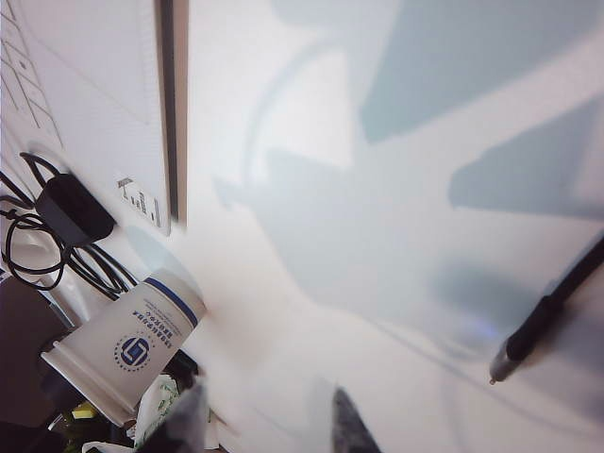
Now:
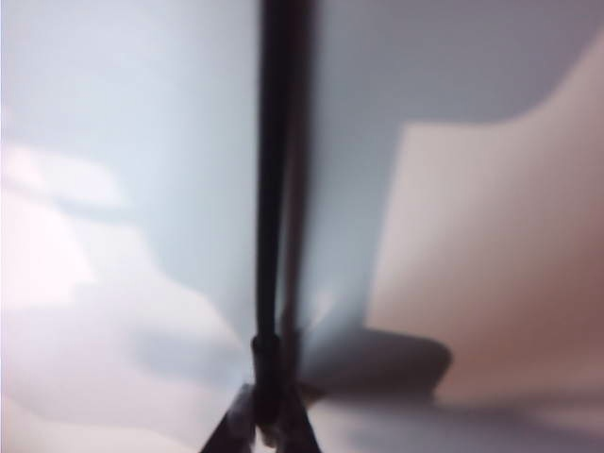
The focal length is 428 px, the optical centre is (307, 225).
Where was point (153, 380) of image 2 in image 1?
[423, 302]
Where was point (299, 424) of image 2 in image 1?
on the gripper
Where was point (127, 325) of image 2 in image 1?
[444, 254]
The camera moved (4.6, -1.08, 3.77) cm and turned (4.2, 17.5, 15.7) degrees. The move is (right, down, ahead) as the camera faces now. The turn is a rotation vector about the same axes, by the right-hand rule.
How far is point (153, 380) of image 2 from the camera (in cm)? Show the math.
In image 1: (423, 302)
Lens distortion: small
With the camera's turn undone = (423, 302) rotated by (-4.2, -17.5, -15.7) degrees = (312, 315)
Shift in x = 312 − 153 = 159 px
Pixels from centre = 312 − 307 = 5 px
Depth = (focal length × move right − pixels from centre × move ahead) ÷ shift = (428 × 4.6 − 5 × 3.77) ÷ 159 = (1968.8 − 18.85) ÷ 159 = 1949.95 ÷ 159 = 12.3 cm
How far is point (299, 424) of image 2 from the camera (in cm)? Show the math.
In image 1: it moves with the camera, so can't triangulate
Depth ≈ 8.3 cm
